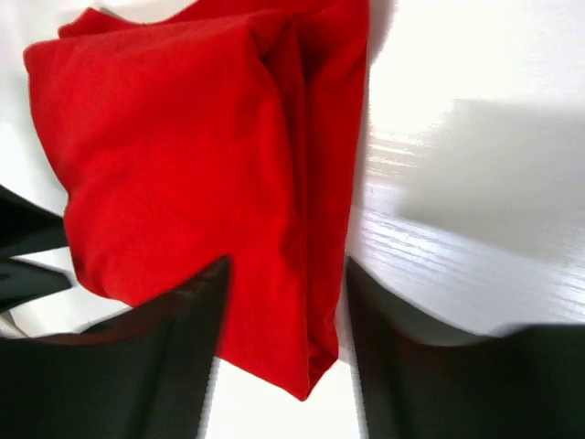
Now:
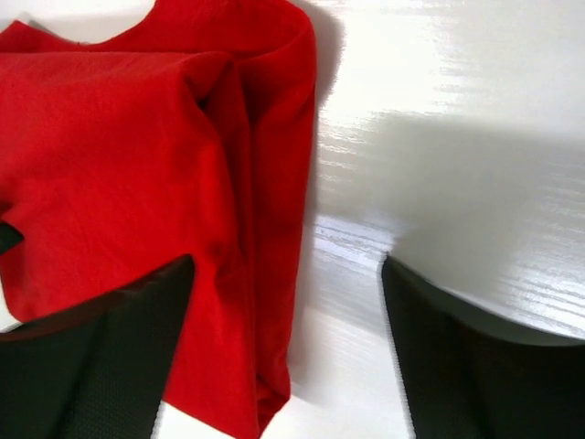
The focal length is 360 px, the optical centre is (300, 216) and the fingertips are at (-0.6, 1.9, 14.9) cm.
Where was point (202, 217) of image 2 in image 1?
[259, 172]
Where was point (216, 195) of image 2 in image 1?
[273, 149]
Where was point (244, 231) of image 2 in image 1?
[298, 187]
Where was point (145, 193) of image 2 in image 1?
[205, 154]
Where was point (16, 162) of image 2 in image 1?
[90, 132]
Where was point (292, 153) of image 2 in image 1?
[344, 110]
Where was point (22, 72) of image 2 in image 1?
[97, 48]
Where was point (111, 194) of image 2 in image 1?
[173, 157]
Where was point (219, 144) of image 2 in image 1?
[278, 99]
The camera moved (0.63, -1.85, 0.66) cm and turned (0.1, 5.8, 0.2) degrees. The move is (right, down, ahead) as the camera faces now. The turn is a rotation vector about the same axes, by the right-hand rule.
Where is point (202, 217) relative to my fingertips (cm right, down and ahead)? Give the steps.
Match in image 1: (259, 172)
Lens distortion: small
With the camera's turn undone = (259, 172) rotated by (-0.1, -5.8, -0.2) degrees = (221, 172)
Shift in y = 172 - 217 = -45 px
Pixels from centre = 172 - 216 = -44 px
Depth = (focal length * move down - pixels from centre * move ahead) / shift = (360 * (-1.85) - (-44) * 0.66) / (-45) = (-666 - (-29.04)) / (-45) = -636.96 / (-45) = 14.2 cm
Right of the camera = (x - centre x) * depth / focal length = (202 - 300) * 14.2 / 360 = -3.9 cm
Down from the camera = (y - centre y) * depth / focal length = (217 - 216) * 14.2 / 360 = 0.0 cm
Offset = (right, down, depth) - fingertips = (-3.9, 0.0, 14.2) - (-0.6, 1.9, 14.9) = (-3.3, -1.9, -0.7) cm
Between the fingers? maybe
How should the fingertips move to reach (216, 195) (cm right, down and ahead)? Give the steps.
Match in image 1: (273, 149)
Lens distortion: small
With the camera's turn undone = (273, 149) rotated by (-0.1, -5.8, -0.2) degrees = (236, 149)
Shift in y = 149 - 195 = -46 px
Pixels from centre = 149 - 216 = -67 px
Depth = (focal length * move down - pixels from centre * move ahead) / shift = (360 * (-1.85) - (-67) * 0.66) / (-46) = (-666 - (-44.22)) / (-46) = -621.78 / (-46) = 13.5 cm
Right of the camera = (x - centre x) * depth / focal length = (216 - 300) * 13.5 / 360 = -3.1 cm
Down from the camera = (y - centre y) * depth / focal length = (195 - 216) * 13.5 / 360 = -0.8 cm
Offset = (right, down, depth) - fingertips = (-3.1, -0.8, 13.5) - (-0.6, 1.9, 14.9) = (-2.5, -2.7, -1.4) cm
Between the fingers? no
